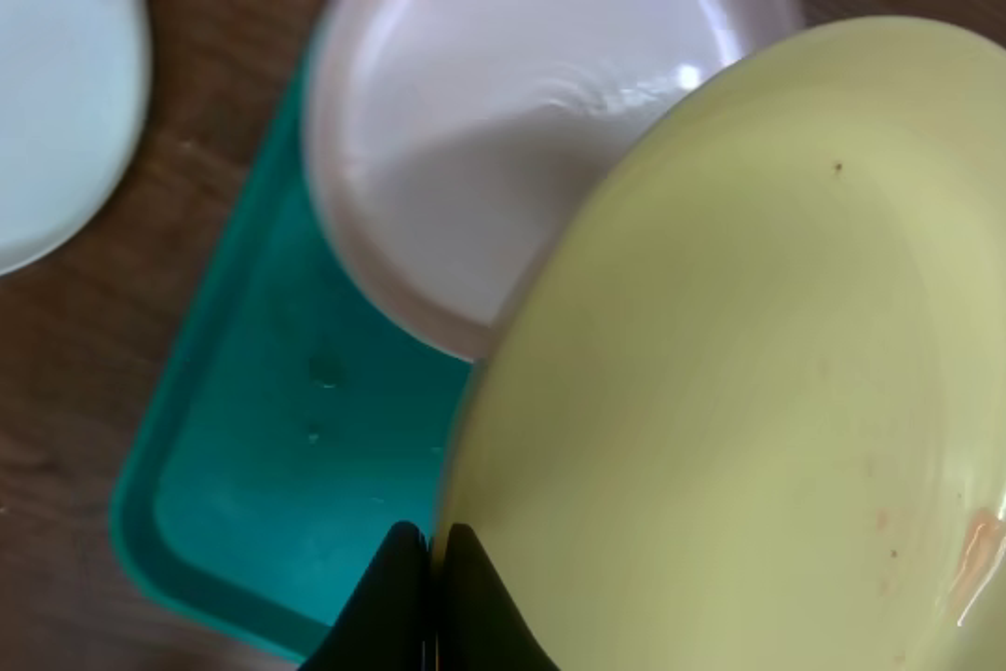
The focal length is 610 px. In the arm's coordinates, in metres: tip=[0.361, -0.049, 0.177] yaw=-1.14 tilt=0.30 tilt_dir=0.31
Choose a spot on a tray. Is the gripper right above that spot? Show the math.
Tray: at (285, 457)
Spot straight below the gripper: (417, 348)
Gap right in the picture ≈ -0.061 m
Gap up in the picture ≈ -0.051 m
Picture right, in the arm's axes = (cos(yaw), sin(yaw)) = (cos(-1.14), sin(-1.14)) = (0.418, -0.909)
Picture up, in the arm's axes = (-sin(yaw), cos(yaw)) = (0.909, 0.418)
Move = gap right * picture right + gap up * picture up = -0.061 * (0.418, -0.909) + (-0.051) * (0.909, 0.418) = (-0.072, 0.034) m
Goal = tip + move = (0.361, -0.049) + (-0.072, 0.034) = (0.289, -0.015) m
Distance to move = sqrt((-0.072)^2 + 0.034^2) = 0.080 m
Lined up (within 0.02 m)? 0.080 >= 0.02, so no
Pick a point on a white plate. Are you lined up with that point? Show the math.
White plate: at (485, 99)
Spot straight below the gripper: (417, 348)
Gap right in the picture ≈ 0.028 m
Gap up in the picture ≈ 0.107 m
Picture right, in the arm's axes = (cos(yaw), sin(yaw)) = (cos(-1.14), sin(-1.14)) = (0.418, -0.909)
Picture up, in the arm's axes = (-sin(yaw), cos(yaw)) = (0.909, 0.418)
Move = gap right * picture right + gap up * picture up = 0.028 * (0.418, -0.909) + 0.107 * (0.909, 0.418) = (0.109, 0.019) m
Goal = tip + move = (0.361, -0.049) + (0.109, 0.019) = (0.470, -0.030) m
Distance to move = sqrt(0.109^2 + 0.019^2) = 0.111 m
Lined up (within 0.02 m)? 0.111 >= 0.02, so no
